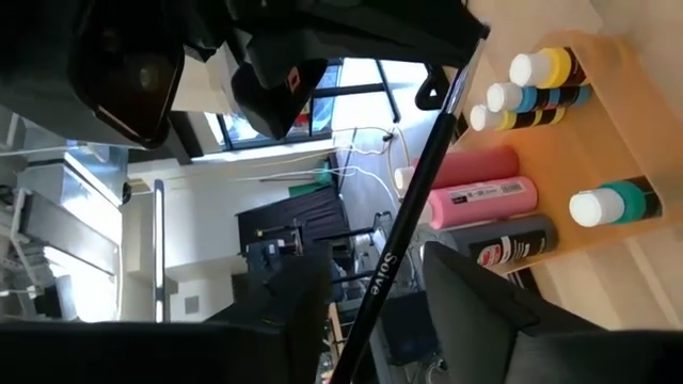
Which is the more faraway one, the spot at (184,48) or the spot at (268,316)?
The spot at (184,48)
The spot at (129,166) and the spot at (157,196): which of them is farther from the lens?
The spot at (129,166)
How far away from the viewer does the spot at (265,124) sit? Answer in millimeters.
178 millimetres
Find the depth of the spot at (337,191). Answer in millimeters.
4963 millimetres
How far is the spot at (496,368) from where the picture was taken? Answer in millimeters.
64 millimetres
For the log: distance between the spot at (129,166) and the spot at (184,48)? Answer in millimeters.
5198 millimetres
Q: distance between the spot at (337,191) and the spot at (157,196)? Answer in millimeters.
2295 millimetres
